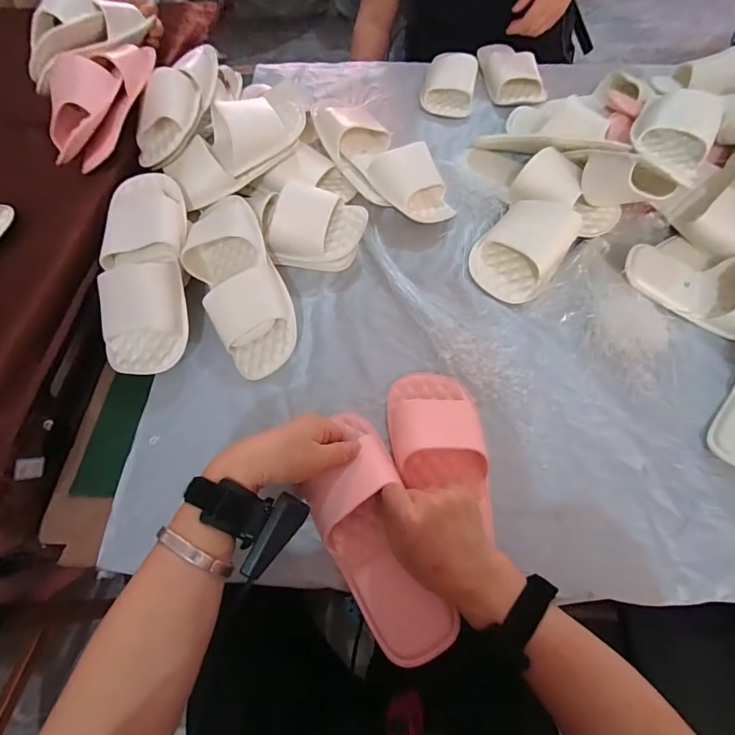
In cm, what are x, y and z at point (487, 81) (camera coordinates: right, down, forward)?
(23.1, -55.1, 80.4)

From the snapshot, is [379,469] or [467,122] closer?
[379,469]

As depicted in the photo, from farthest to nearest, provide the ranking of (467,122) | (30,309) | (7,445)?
(467,122)
(30,309)
(7,445)

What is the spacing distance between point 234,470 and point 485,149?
64.1 centimetres

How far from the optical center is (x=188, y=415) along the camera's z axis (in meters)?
0.467

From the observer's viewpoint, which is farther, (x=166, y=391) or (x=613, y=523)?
(x=166, y=391)

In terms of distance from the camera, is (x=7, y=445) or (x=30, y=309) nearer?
(x=7, y=445)

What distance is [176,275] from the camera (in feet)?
1.597

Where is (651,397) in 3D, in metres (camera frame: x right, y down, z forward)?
(0.319, 0.034, 0.454)

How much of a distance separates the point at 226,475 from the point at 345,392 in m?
0.194

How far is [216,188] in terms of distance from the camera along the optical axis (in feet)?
1.870

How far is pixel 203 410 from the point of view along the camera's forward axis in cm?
47.1

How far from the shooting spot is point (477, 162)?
67.2 centimetres

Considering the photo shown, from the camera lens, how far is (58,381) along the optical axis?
46.0cm

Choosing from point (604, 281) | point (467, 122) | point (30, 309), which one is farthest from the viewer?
point (467, 122)

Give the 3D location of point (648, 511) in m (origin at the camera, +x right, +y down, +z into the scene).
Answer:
(0.283, 0.146, 0.401)

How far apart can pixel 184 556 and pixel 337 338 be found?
1.001ft

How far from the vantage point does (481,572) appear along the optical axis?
0.310 metres

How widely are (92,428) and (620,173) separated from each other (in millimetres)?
729

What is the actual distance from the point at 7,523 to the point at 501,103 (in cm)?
95.6

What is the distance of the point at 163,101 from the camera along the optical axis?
552 millimetres

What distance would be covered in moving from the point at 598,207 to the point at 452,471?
44.3 centimetres

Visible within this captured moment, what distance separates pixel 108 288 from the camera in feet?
1.574
